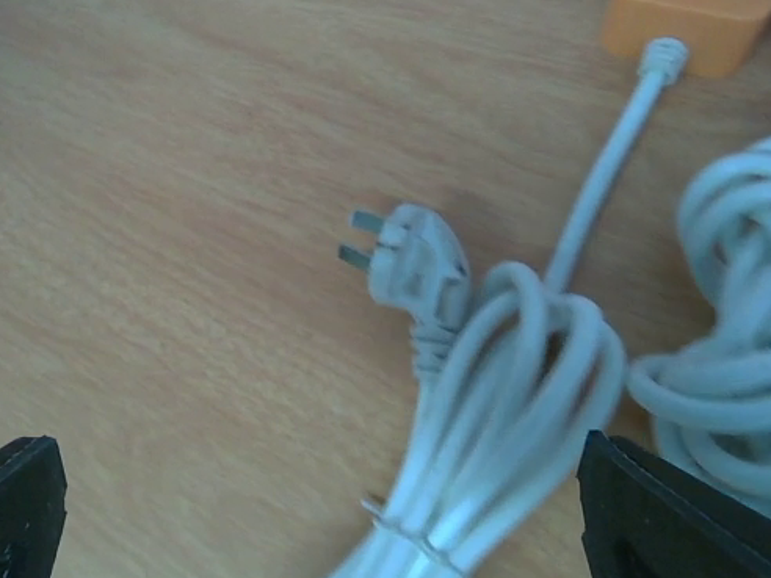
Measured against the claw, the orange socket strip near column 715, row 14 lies right.
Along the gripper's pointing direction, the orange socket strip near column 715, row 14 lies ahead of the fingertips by 0.14 meters.
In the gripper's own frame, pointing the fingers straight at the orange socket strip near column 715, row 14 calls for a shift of 0.13 meters to the right and 0.06 meters up.
